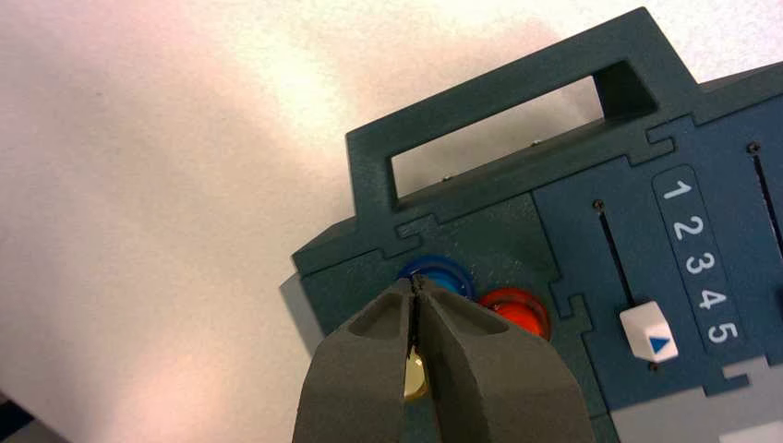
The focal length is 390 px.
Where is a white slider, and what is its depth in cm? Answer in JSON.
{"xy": [649, 330], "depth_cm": 14.1}
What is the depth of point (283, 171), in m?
0.25
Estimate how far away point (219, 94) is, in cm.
24.4
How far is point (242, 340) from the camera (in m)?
0.27
